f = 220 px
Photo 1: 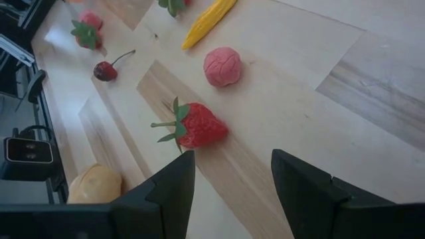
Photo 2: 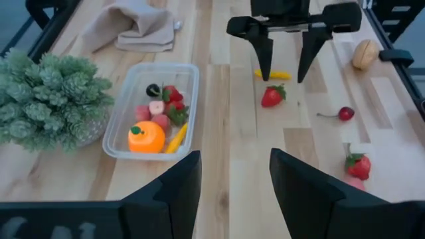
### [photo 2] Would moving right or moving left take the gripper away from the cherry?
left

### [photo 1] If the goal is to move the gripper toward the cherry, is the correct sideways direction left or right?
left

